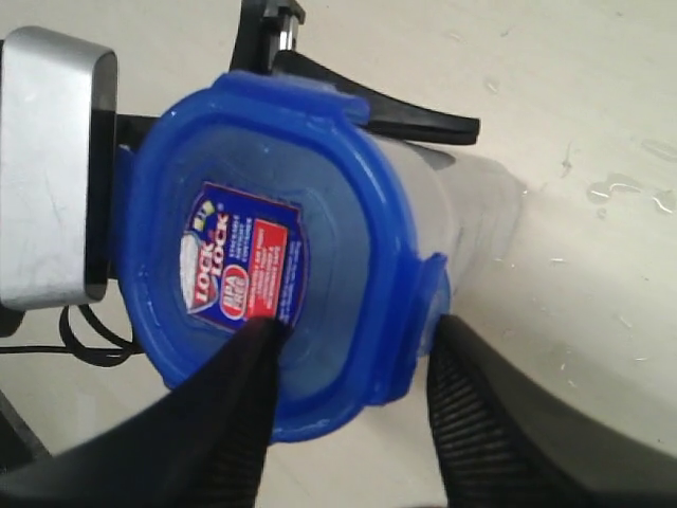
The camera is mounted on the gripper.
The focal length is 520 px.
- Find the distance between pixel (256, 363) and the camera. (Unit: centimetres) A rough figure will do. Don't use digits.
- Nine centimetres.
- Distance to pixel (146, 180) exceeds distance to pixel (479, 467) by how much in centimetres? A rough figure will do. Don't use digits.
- Four centimetres.
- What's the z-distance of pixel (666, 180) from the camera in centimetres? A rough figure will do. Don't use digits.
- Twenty-two centimetres.
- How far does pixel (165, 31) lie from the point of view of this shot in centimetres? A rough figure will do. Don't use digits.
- Thirty-four centimetres.
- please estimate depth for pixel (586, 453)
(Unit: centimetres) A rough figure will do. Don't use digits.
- Six centimetres.
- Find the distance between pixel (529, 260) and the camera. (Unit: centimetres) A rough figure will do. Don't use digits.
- Twenty-four centimetres.
